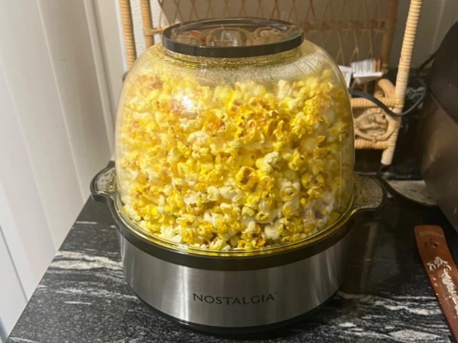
What does the black lid rim at (x=231, y=49) measure lengthwise? Use a full sentence.
In real life, the black lid rim at (x=231, y=49) is about 13.5 centimeters long.
Width of the clear plastic dome lid at (x=234, y=139) please. Use a full sentence.
The span of the clear plastic dome lid at (x=234, y=139) from edge to edge is 22.9 centimeters.
What's the real length of the stainless steel base at (x=235, y=288), longest dimension? Use a full sentence.
From one end to the other, the stainless steel base at (x=235, y=288) is roughly 21.1 centimeters.
Could you estimate how far the clear plastic dome lid at (x=234, y=139) is from the camera? Use a full sentence.
The camera sees the clear plastic dome lid at (x=234, y=139) at a depth of 63.2 centimeters.
